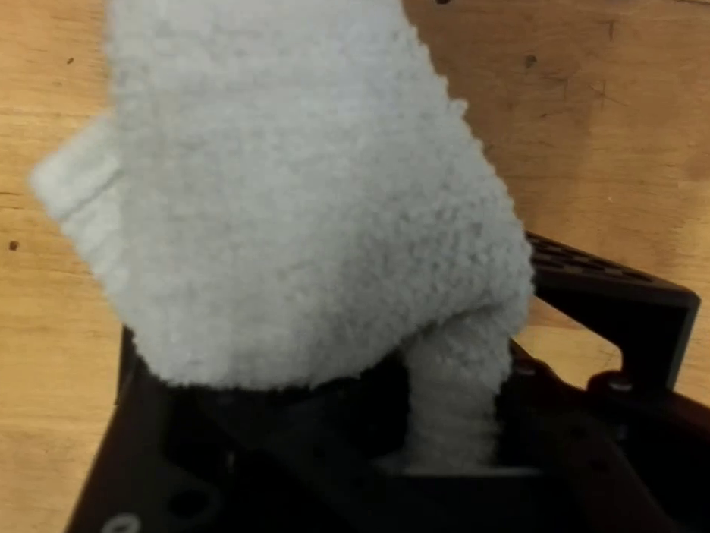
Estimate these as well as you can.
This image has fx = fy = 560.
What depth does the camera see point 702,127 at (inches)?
Roughly 10.6 in from the viewpoint.

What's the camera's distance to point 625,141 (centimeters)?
Looks like 26.7 cm.

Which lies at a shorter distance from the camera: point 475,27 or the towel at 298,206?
the towel at 298,206

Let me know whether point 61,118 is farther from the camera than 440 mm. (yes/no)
No

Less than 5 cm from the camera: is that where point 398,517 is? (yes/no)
No

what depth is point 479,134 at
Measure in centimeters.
Somewhere near 26.0 cm.

